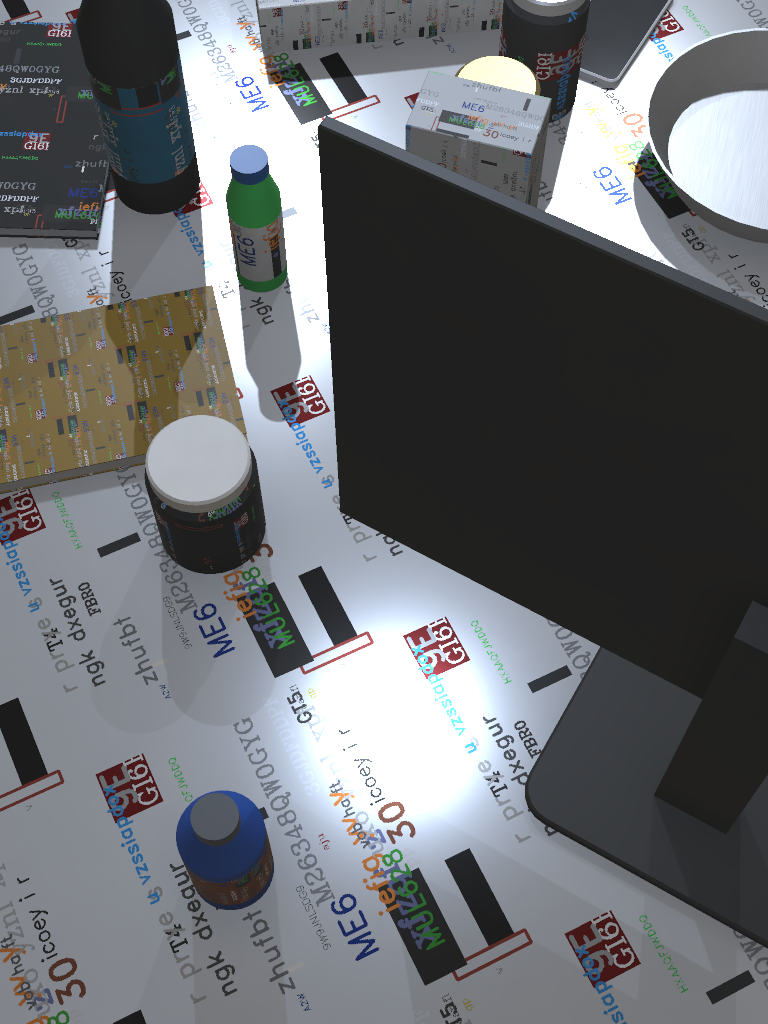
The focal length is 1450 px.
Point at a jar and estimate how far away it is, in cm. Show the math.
Position in the image: (205, 494)
Opposite edges: (153, 509), (258, 479)
Span in the image = sqrt((258 - 153)^2 + (509 - 479)^2) = 109 px
Real span: about 7.8 cm
Distance = focal length * real span / span in the image = 1450 * 7.8 / 109 = 103.8 cm
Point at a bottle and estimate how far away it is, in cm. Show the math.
Position in the image: (256, 221)
Opposite edges: (229, 222), (282, 214)
Span in the image = sqrt((282 - 229)^2 + (222 - 214)^2) = 54 px
Real span: about 4.4 cm
Distance = focal length * real span / span in the image = 1450 * 4.4 / 54 = 118.1 cm
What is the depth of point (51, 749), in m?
1.044
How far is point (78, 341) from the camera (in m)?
1.199
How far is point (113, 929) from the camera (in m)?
0.982
